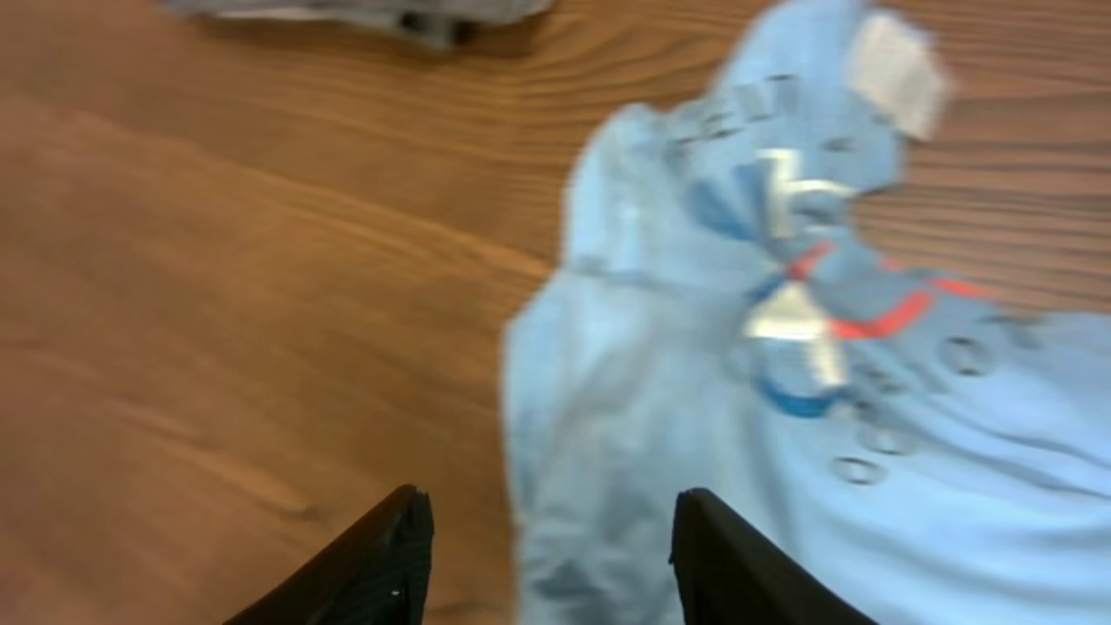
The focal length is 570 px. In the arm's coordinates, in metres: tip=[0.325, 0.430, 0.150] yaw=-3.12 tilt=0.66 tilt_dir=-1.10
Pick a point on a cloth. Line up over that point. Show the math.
Cloth: pixel (915, 474)
Where the gripper would land: (662, 450)
Offset right in the image ≈ 0.088 m
Offset up in the image ≈ -0.005 m
Image right, in the arm's axes = (cos(yaw), sin(yaw)) = (cos(-3.12), sin(-3.12)) = (-1.000, -0.022)
Image up, in the arm's axes = (-sin(yaw), cos(yaw)) = (0.022, -1.000)
Move = offset right × image right + offset up × image up = 0.088 × (-1.000, -0.022) + (-0.005) × (0.022, -1.000) = (-0.088, 0.003) m
Target = tip + move = (0.325, 0.430) + (-0.088, 0.003) = (0.237, 0.433) m
Length of the move = √((-0.088)² + 0.003²) = 0.088 m
Lined up to begin with (within 0.02 m)? 0.088 ≥ 0.02, so no
